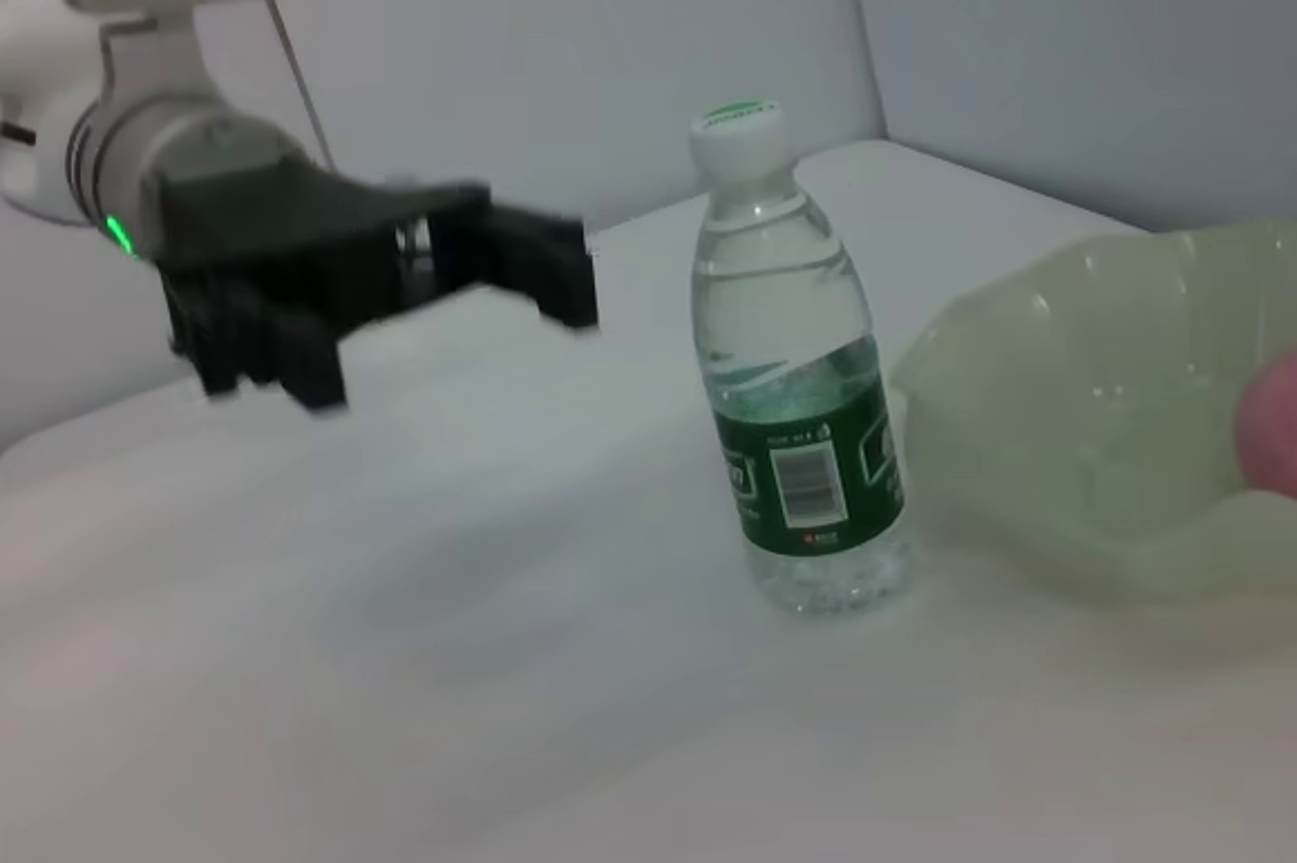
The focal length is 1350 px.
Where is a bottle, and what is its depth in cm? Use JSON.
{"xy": [788, 354], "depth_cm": 43.3}
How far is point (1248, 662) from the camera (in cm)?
41.4
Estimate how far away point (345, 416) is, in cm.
72.7
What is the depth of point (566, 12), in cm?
86.3
